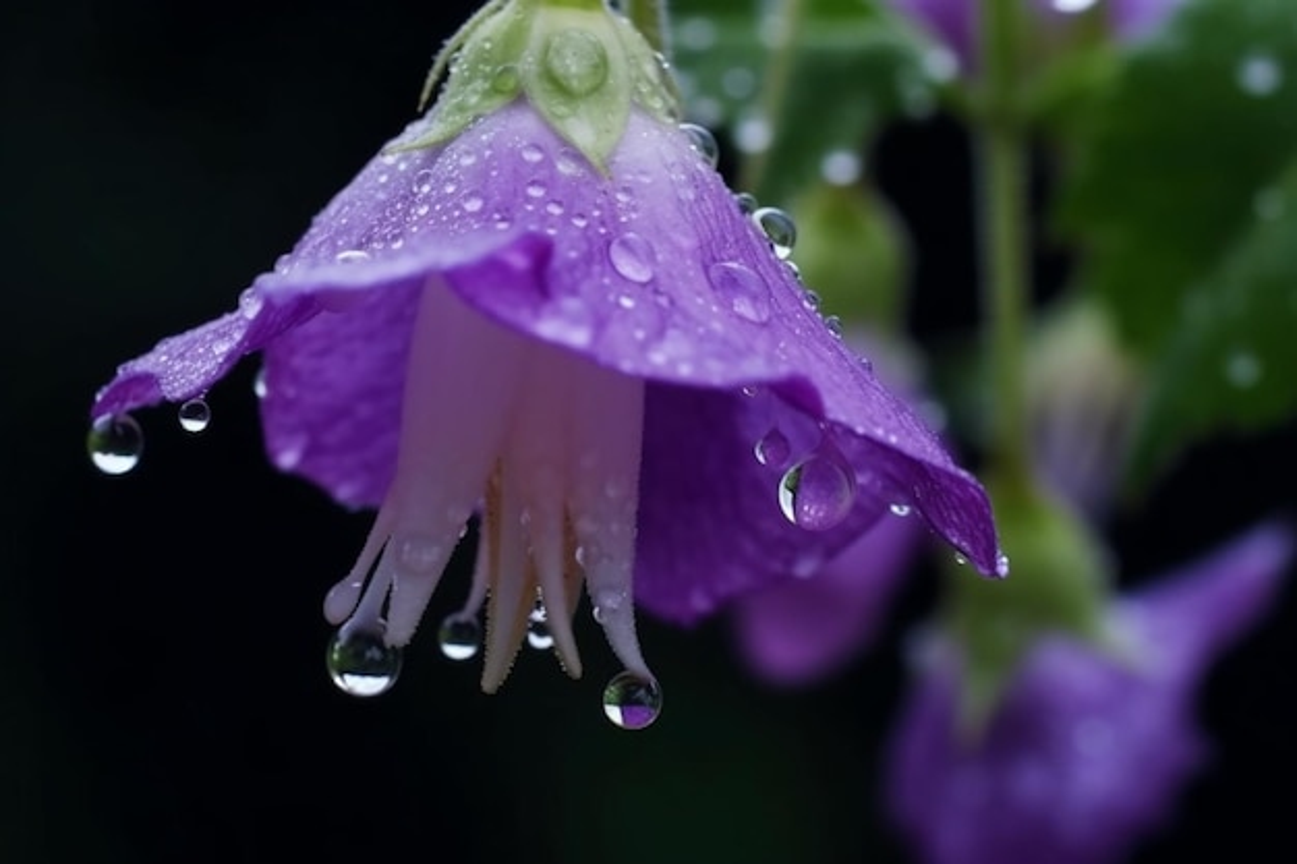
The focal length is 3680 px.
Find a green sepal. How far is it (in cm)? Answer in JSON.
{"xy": [1024, 597], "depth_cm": 21.1}
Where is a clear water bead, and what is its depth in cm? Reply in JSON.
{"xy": [817, 492], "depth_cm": 13.3}
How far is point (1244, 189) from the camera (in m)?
0.174
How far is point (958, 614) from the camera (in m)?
0.211
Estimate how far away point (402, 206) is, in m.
0.135
